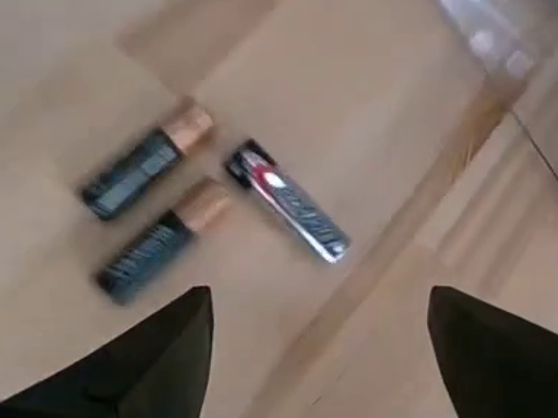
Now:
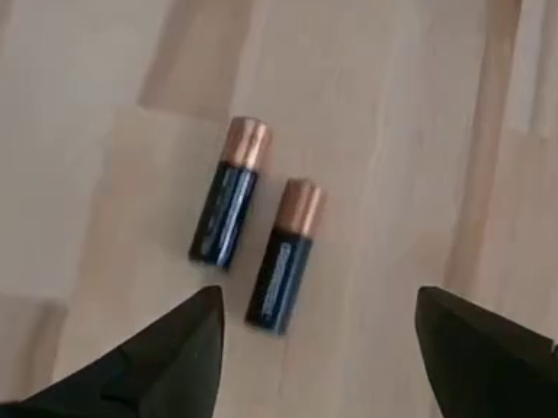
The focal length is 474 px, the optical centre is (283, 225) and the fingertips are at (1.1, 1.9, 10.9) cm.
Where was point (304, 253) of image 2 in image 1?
[181, 243]
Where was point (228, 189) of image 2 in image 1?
[146, 152]
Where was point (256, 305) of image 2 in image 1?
[111, 263]
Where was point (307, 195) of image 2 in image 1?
[215, 195]
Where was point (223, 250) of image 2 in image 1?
[112, 200]
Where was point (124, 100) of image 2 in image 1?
[107, 31]
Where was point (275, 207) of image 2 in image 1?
[181, 191]
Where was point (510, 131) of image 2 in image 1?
[417, 246]
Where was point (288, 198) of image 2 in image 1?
[197, 190]
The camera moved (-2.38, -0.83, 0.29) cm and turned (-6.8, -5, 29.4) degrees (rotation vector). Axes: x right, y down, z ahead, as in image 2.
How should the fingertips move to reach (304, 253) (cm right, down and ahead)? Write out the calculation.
Match in image 1: (181, 243)
Lens distortion: small
Corrected for the turn = (181, 243) rotated by (6.8, 5, -29.4) degrees = (230, 226)
Disparity in x = 230 - 304 = -74 px
Pixels from centre = 230 - 283 = -53 px
Depth = (focal length * move right - pixels from centre * move ahead) / disparity = (474 * (-2.38) - (-53) * 0.29) / (-74) = (-1128.12 - (-15.37)) / (-74) = -1112.75 / (-74) = 15.0 cm
Right of the camera = (x - centre x) * depth / focal length = (304 - 283) * 15.0 / 474 = 0.7 cm
Down from the camera = (y - centre y) * depth / focal length = (253 - 225) * 15.0 / 474 = 0.9 cm
Offset = (right, down, depth) - fingertips = (0.7, 0.9, 15.0) - (1.1, 1.9, 10.9) = (-0.4, -1.0, 4.1) cm
Would the fingertips close on that exact spot? no
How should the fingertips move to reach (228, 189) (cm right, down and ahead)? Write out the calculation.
Match in image 1: (146, 152)
Lens distortion: small
Corrected for the turn = (146, 152) rotated by (6.8, 5, -29.4) degrees = (154, 165)
Disparity in x = 154 - 228 = -74 px
Pixels from centre = 154 - 283 = -129 px
Depth = (focal length * move right - pixels from centre * move ahead) / disparity = (474 * (-2.38) - (-129) * 0.29) / (-74) = (-1128.12 - (-37.41)) / (-74) = -1090.71 / (-74) = 14.7 cm
Right of the camera = (x - centre x) * depth / focal length = (228 - 283) * 14.7 / 474 = -1.7 cm
Down from the camera = (y - centre y) * depth / focal length = (189 - 225) * 14.7 / 474 = -1.1 cm
Offset = (right, down, depth) - fingertips = (-1.7, -1.1, 14.7) - (1.1, 1.9, 10.9) = (-2.8, -3.0, 3.8) cm
Would the fingertips close on that exact spot? no
